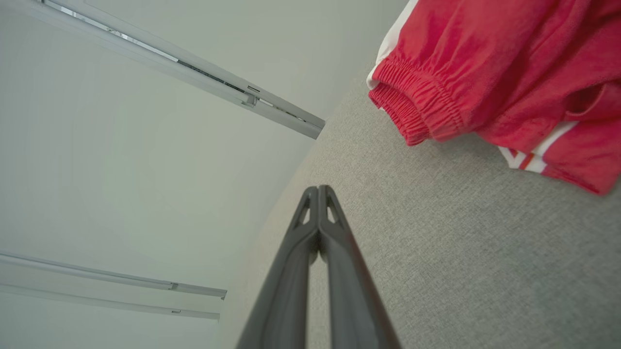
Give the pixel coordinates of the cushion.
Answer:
I can't tell, because I don't see any cushion.
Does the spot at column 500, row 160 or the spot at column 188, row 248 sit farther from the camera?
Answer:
the spot at column 188, row 248
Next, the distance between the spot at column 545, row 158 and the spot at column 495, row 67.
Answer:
My estimate is 5.8 centimeters.
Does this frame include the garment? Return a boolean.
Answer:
True
